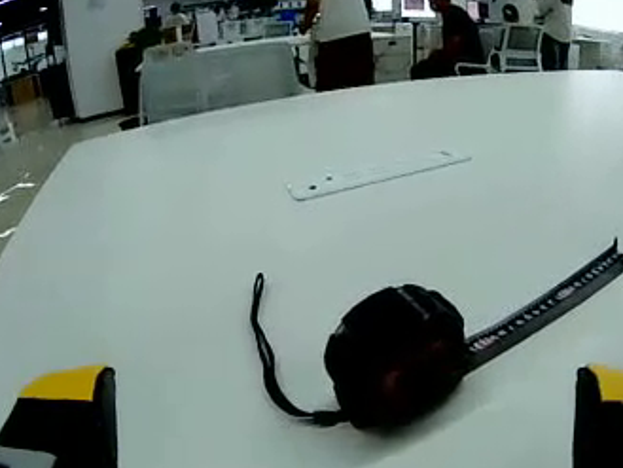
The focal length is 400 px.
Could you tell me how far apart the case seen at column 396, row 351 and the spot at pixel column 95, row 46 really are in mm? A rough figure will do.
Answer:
5771 mm
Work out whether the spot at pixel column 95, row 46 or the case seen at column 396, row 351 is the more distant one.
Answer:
The spot at pixel column 95, row 46
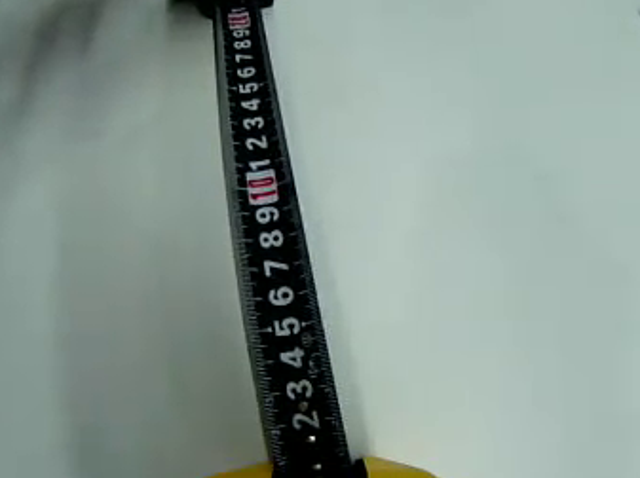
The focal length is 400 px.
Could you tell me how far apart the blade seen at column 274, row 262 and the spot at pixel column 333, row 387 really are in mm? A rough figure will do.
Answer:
42 mm
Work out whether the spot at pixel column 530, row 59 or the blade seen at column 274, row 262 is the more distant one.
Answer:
The spot at pixel column 530, row 59
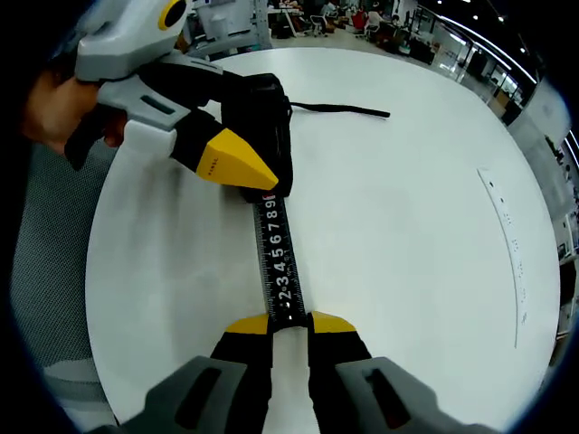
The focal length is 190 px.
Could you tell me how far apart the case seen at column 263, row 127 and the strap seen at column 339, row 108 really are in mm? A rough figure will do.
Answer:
152 mm
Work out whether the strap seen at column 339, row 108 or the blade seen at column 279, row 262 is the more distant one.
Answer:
The strap
